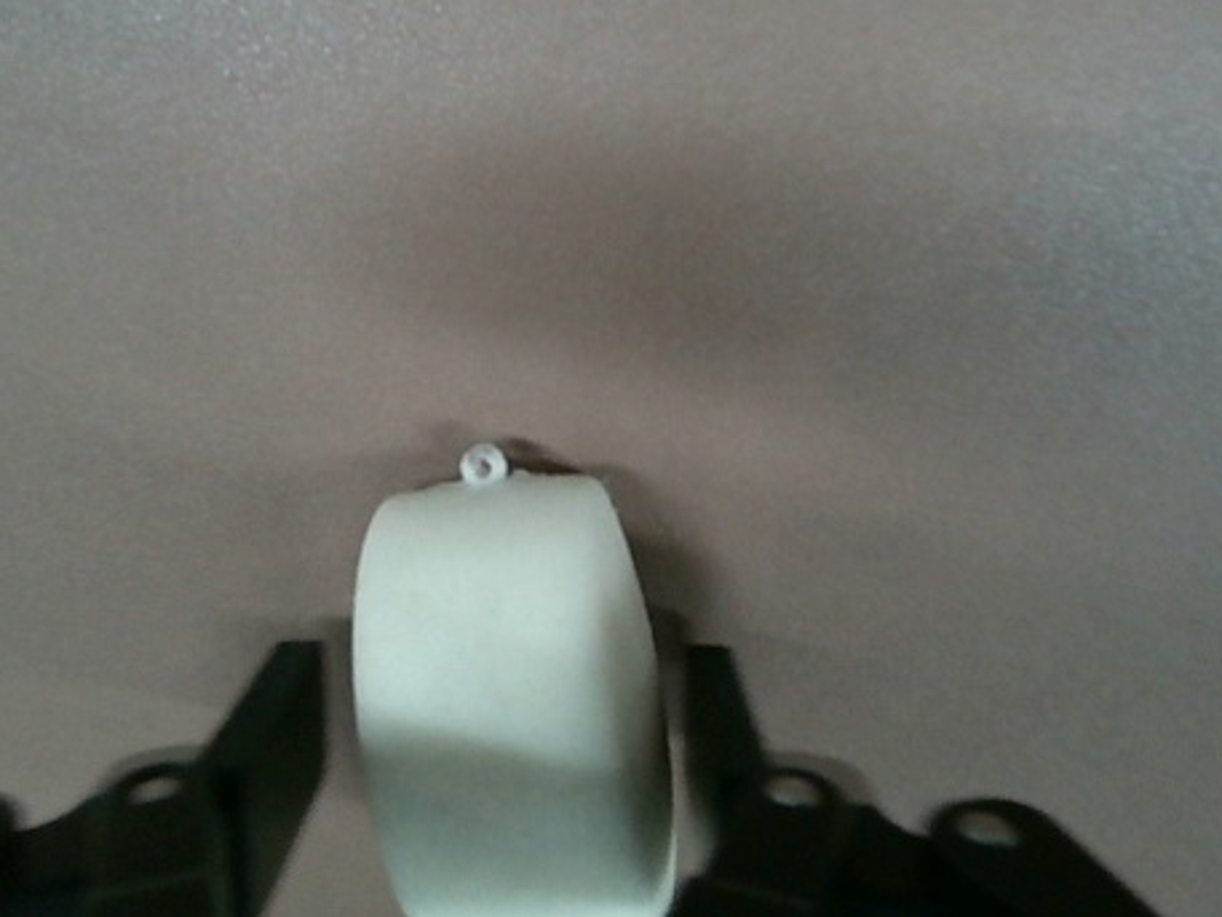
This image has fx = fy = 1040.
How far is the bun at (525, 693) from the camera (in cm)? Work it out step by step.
Real size ~ 3.8 cm
Edges: (353, 710), (659, 680)
Size in the image = sqrt((659 - 353)**2 + (710 - 680)**2) = 307 px
Depth = focal length * real size / size in the image = 1040 * 3.8 / 307 = 12.9 cm
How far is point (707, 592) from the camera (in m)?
0.157
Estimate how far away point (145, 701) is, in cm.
16.5
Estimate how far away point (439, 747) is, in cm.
12.3
